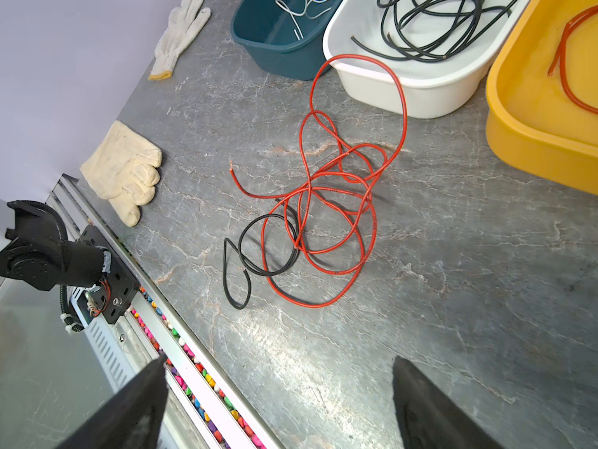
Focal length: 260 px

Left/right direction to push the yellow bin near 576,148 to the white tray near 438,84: left.
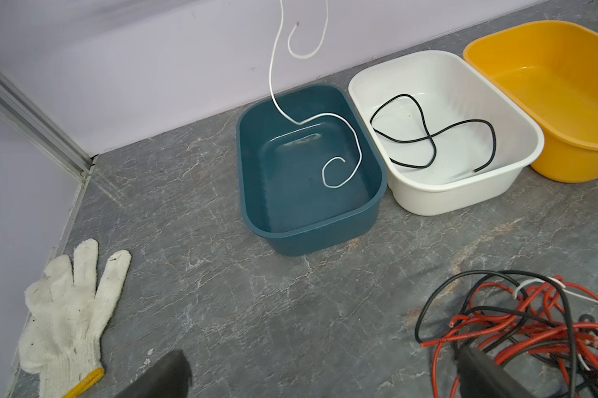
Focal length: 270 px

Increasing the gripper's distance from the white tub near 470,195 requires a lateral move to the left.
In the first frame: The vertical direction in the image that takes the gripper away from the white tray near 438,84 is down.
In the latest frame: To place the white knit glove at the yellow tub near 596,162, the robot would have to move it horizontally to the right in the image.
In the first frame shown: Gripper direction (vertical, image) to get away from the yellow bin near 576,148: down.
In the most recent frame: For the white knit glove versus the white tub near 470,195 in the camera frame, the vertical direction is down.
